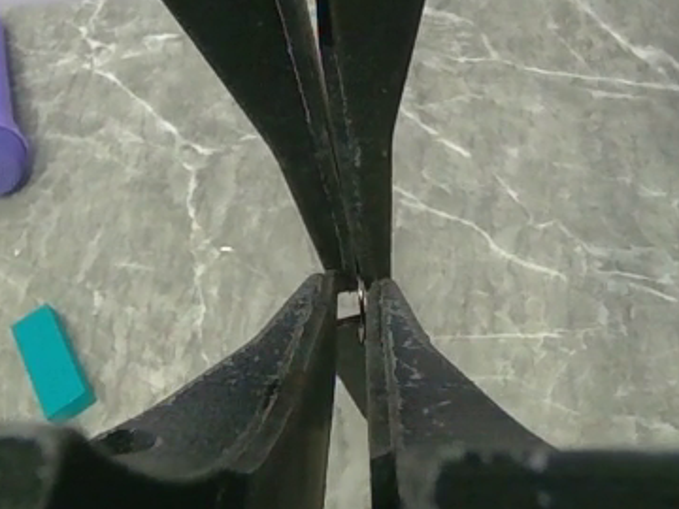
- Q: distance between pixel <31, 332> and pixel <517, 21>? (in centimetres)
- 36.7 centimetres
- Q: distance between pixel <493, 257> and pixel <529, 270>? (in centimetres)
- 2.2 centimetres
- Q: distance between pixel <223, 2> and pixel <202, 460>? (in centimetres)
- 5.8 centimetres
